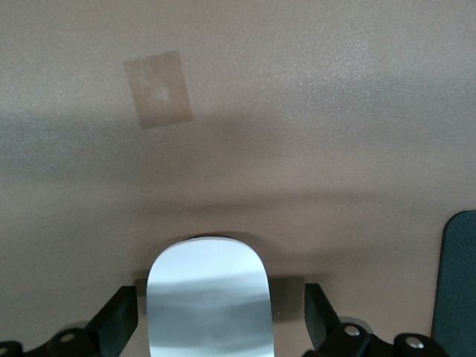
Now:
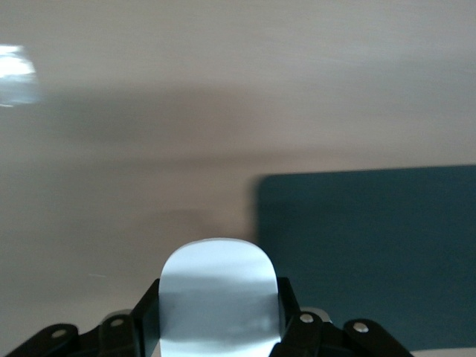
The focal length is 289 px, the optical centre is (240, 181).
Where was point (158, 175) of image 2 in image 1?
[336, 215]
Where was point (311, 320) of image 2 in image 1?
on the gripper
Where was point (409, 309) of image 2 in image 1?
out of view
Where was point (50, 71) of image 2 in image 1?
[220, 85]
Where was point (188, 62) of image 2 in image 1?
[395, 73]
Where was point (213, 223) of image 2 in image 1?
[395, 275]
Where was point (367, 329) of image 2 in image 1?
on the gripper
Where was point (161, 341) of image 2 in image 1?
moved
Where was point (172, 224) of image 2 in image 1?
[342, 279]
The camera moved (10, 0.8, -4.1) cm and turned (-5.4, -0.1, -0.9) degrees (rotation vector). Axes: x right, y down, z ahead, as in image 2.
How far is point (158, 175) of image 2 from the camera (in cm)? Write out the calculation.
In image 1: (336, 215)
Lens distortion: small
Corrected for the turn = (336, 215) rotated by (5.4, 0.1, 0.9) degrees = (336, 189)
Disparity in x = 336 - 158 = 178 px
Pixels from centre = 336 - 240 = 96 px
Depth = (focal length × move right - pixels from centre × move ahead) / disparity = (289 × 10 - 96 × (-4.1)) / 178 = (2890 - (-393.6)) / 178 = 3283.6 / 178 = 18.4 cm
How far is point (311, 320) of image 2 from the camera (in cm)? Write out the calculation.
In image 1: it moves with the camera, so can't triangulate
Depth by eye ≈ 11.1 cm
